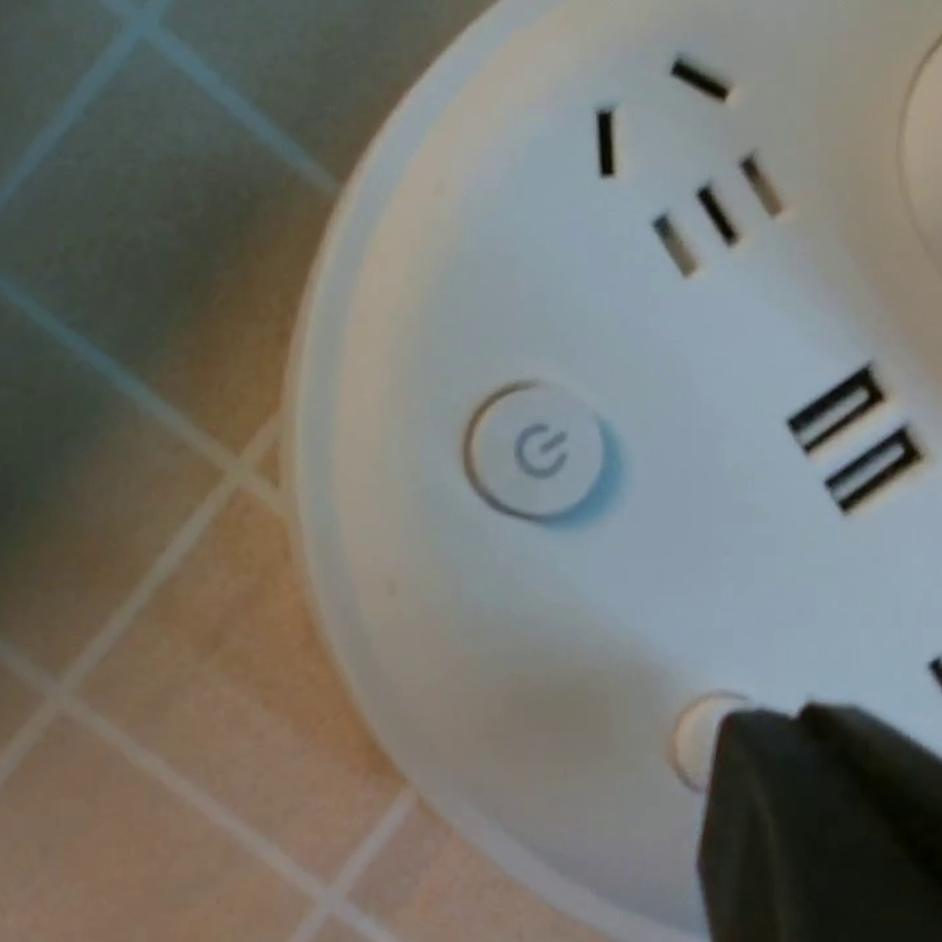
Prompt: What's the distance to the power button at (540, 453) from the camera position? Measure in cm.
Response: roughly 13.2 centimetres

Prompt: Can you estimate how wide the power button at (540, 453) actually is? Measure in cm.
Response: roughly 1.6 centimetres

